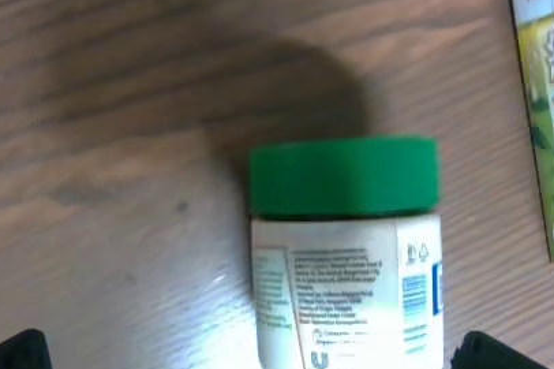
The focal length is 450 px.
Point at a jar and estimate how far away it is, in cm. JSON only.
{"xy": [345, 293], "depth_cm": 13.4}
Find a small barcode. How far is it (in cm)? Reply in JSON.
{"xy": [418, 287], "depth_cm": 13.6}
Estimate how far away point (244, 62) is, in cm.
19.0
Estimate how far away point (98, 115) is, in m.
0.186
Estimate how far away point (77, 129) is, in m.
0.185
